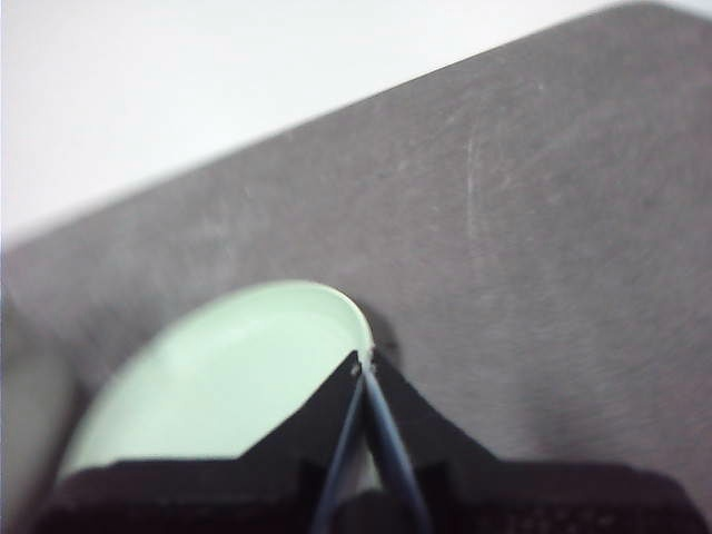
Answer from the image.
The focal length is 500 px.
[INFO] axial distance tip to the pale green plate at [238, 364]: 18.7 cm.
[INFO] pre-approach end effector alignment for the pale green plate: Left 8.8 cm / down 11.9 cm.
